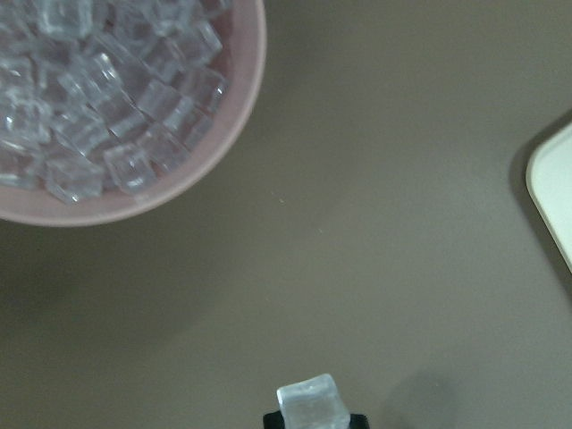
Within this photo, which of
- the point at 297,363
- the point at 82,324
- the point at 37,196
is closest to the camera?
the point at 37,196

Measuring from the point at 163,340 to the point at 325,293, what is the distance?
13.2 cm

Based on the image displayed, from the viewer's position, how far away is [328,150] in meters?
0.333

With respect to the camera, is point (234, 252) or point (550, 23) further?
point (550, 23)

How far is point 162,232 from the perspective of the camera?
12.19 inches

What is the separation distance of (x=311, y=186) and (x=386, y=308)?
12.4cm

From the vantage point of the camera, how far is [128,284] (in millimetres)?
307

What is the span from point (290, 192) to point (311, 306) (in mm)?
94

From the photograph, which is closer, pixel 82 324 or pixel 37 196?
pixel 37 196

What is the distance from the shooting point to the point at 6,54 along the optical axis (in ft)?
0.774

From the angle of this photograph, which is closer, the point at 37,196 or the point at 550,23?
the point at 37,196

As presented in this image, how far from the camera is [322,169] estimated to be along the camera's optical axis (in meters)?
0.333

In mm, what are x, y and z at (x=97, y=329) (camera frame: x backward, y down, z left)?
(-304, 82, 138)

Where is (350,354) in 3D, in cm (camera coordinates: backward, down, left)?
(-35.0, 11.6, -5.4)

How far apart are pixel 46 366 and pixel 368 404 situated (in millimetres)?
256

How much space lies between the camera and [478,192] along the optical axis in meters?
0.365

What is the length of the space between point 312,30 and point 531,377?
0.372 meters

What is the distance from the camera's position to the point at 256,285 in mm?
328

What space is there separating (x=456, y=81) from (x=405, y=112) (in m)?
0.054

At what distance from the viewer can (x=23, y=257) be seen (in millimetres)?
290

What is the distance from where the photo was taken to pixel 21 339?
0.294 m

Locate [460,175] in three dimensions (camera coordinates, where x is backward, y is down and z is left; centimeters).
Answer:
(-36.0, -3.6, -15.1)

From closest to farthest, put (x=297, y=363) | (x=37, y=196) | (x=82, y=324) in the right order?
(x=37, y=196) < (x=82, y=324) < (x=297, y=363)
